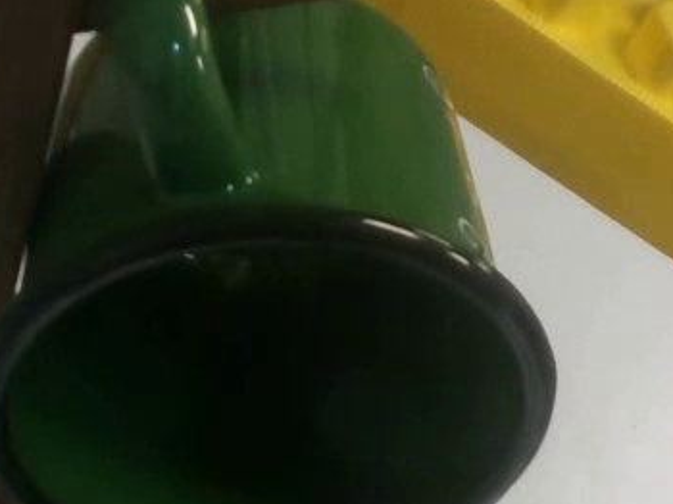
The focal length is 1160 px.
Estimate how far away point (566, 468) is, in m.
0.485
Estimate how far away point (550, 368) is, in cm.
17.3
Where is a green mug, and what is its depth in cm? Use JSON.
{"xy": [262, 316], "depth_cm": 23.2}
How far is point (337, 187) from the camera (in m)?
0.160
